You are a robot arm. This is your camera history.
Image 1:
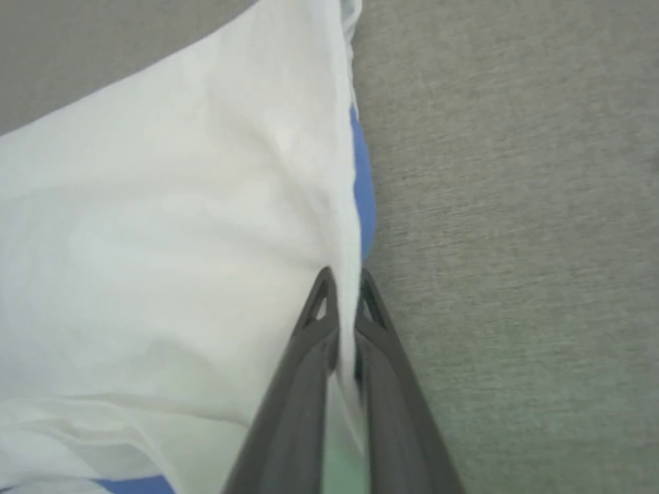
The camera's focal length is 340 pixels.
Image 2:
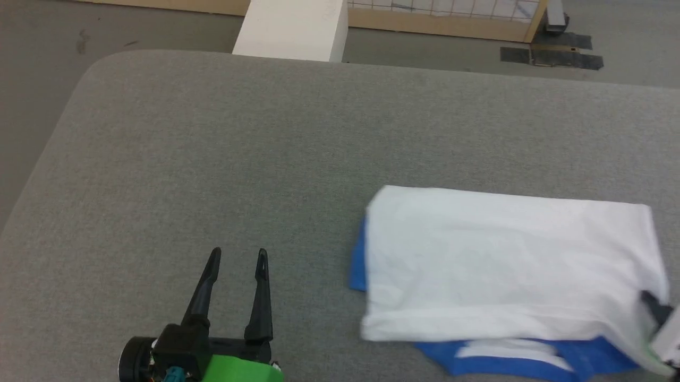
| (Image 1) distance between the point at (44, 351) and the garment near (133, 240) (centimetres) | 7.1 |
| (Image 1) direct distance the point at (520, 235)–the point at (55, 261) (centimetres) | 19.7 |
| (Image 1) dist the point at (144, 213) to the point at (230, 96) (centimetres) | 6.3 |
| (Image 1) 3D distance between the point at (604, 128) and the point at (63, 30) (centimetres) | 28.0 |
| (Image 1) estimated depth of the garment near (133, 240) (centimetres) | 14.7 |
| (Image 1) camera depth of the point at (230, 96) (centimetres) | 14.6 |
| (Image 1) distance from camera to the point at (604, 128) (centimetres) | 10.6 |
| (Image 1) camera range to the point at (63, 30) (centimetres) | 19.6 |
